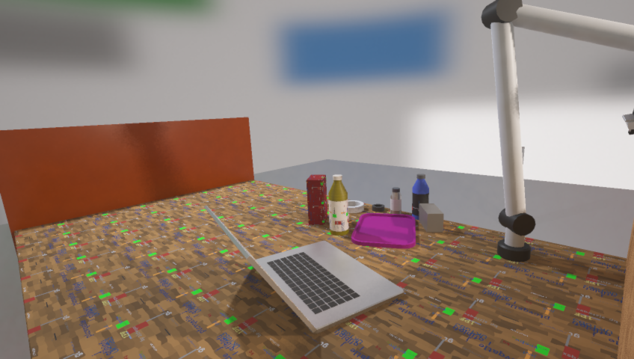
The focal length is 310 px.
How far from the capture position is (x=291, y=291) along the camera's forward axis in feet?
2.309

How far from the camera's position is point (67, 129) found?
131.3cm

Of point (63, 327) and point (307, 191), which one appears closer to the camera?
point (63, 327)

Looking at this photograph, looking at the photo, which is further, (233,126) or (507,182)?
(233,126)

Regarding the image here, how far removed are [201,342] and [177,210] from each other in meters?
0.938

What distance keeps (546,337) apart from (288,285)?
49.8 cm

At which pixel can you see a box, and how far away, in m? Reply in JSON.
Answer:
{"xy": [317, 200], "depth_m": 1.119}

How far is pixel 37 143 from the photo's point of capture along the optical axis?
1.253m

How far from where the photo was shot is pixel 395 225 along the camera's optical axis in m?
1.091

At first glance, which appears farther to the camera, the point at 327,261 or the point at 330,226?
the point at 330,226

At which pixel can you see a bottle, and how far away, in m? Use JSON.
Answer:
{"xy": [338, 207], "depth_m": 1.013}

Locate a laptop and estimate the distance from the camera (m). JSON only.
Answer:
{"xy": [321, 282], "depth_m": 0.734}

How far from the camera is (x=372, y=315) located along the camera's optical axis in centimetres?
62.5

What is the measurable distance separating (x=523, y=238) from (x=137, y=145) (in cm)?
159.0

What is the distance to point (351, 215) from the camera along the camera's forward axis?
122.2 centimetres

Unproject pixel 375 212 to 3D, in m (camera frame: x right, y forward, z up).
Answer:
(0.234, 1.253, -0.130)

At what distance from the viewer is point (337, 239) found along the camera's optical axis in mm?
1003

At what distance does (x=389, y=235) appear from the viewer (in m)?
1.010

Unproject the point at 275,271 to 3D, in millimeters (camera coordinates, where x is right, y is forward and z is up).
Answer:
(-105, 795, -232)

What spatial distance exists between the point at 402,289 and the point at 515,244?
35.7cm
